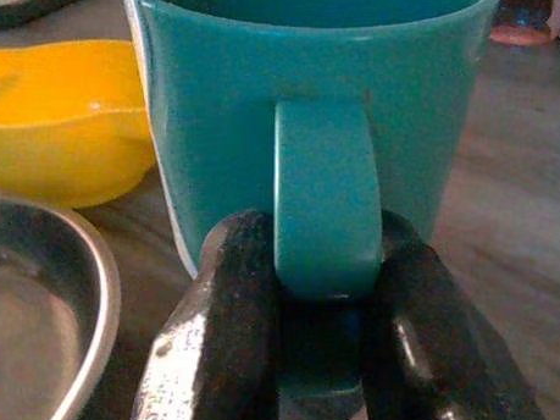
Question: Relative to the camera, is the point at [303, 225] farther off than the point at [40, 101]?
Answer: no

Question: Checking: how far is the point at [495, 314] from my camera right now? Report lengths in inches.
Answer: 6.7 inches

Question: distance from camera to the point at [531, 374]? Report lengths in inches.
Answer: 5.9 inches

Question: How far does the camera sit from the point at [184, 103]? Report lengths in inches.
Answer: 3.6 inches

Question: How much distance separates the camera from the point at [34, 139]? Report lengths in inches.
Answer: 7.4 inches

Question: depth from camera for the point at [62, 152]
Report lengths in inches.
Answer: 7.6 inches

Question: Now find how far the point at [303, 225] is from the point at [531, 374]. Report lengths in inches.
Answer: 4.7 inches

